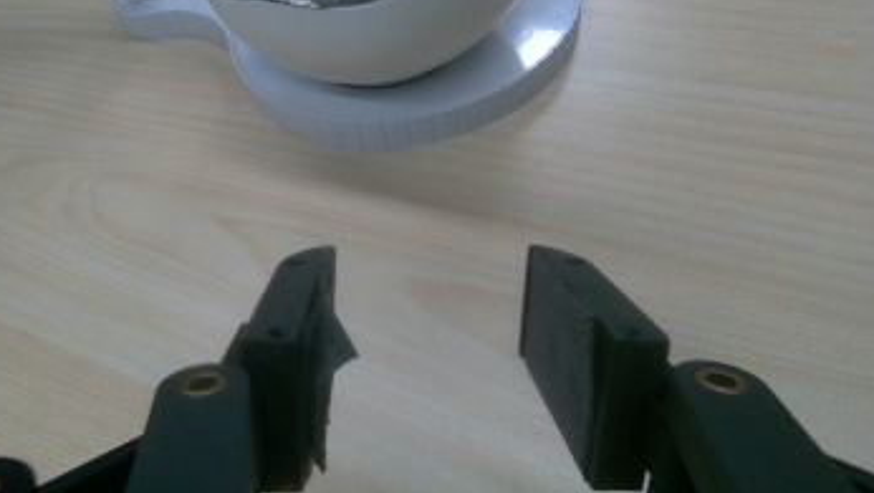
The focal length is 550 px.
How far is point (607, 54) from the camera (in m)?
0.24
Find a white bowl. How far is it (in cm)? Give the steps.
Pixel: (372, 44)
Edge pixels: (221, 17), (501, 17)
Apparent span = 501 - 221 = 280 px
Physical span ≈ 10.0 cm
Depth = focal length × physical span / apparent span = 550 × 10.0 / 280 = 19.6 cm
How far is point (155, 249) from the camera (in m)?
0.22
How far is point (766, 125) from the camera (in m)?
0.20
